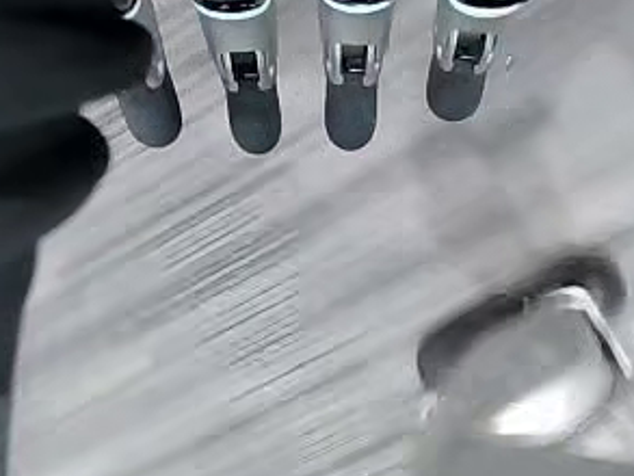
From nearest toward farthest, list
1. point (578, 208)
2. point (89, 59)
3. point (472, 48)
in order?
point (89, 59) < point (472, 48) < point (578, 208)

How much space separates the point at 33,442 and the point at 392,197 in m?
0.51

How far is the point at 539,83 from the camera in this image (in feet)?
1.87

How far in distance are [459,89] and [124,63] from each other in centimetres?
12.7

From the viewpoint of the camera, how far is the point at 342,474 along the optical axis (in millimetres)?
681

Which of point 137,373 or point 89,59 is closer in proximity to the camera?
point 89,59

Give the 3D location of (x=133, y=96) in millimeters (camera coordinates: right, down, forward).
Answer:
(-40, -31, 148)

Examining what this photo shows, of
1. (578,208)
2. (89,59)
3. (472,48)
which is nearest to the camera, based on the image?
(89,59)

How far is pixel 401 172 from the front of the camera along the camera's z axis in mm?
613

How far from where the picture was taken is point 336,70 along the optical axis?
0.18 meters

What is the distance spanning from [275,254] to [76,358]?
10.62 inches

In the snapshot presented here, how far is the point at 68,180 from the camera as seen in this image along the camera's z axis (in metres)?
0.06

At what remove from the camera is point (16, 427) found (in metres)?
0.82

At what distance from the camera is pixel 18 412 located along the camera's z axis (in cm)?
81.0

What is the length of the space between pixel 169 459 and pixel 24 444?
0.631 feet

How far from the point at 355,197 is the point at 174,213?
19.0 cm

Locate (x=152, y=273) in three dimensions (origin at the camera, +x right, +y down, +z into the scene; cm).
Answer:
(-16.9, 3.6, 71.0)

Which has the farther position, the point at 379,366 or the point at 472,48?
the point at 379,366

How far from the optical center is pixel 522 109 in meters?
0.58

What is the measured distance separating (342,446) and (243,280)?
7.38 inches

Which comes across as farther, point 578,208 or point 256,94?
point 578,208

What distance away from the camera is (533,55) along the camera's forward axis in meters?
0.57

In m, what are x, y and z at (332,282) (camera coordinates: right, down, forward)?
(0.015, 0.041, 0.650)
